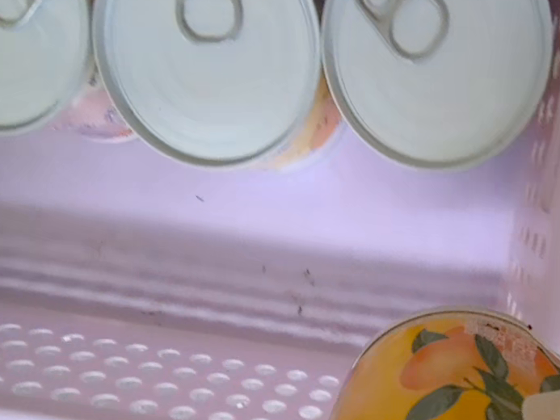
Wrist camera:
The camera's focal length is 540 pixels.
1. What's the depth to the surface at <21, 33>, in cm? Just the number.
22.8
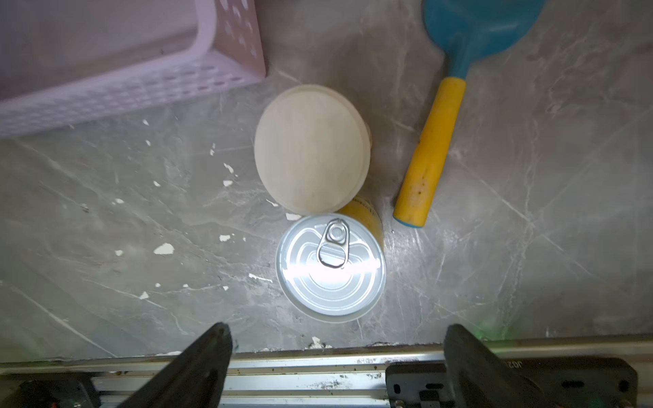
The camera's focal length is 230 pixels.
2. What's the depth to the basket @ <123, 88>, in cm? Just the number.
14.6
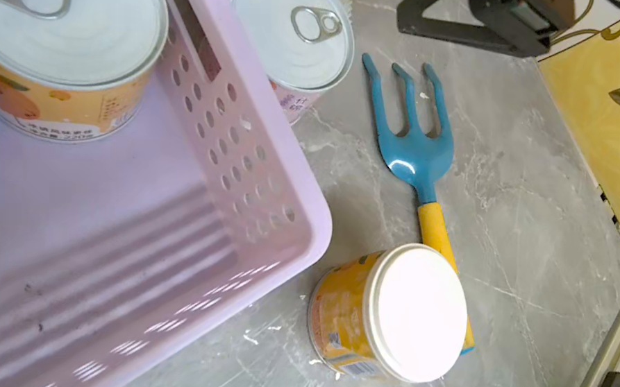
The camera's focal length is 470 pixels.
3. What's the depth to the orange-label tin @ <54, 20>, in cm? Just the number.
20.7
